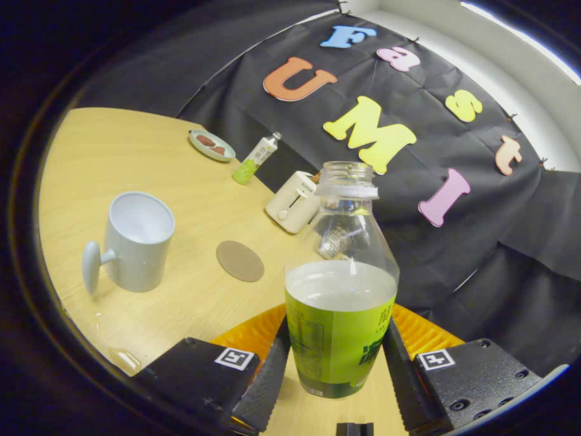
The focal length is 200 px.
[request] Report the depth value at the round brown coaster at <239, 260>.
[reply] It's roughly 14.4 inches from the lens.
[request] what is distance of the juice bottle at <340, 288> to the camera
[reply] The depth is 3.3 inches.
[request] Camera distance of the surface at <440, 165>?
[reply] Maybe 28.0 inches.
